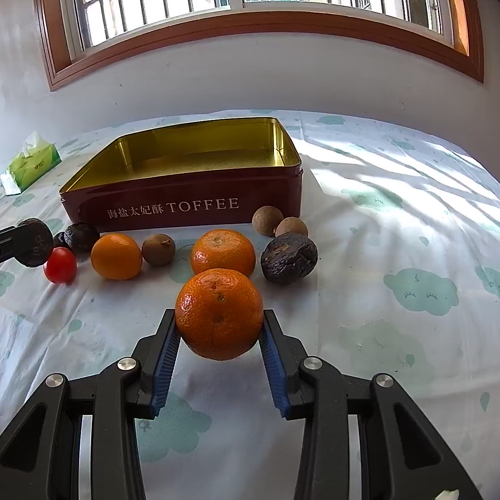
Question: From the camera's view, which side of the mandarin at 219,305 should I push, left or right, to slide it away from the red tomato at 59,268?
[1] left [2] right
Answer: 1

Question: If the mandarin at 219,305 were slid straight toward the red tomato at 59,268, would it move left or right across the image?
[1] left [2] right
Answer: 1

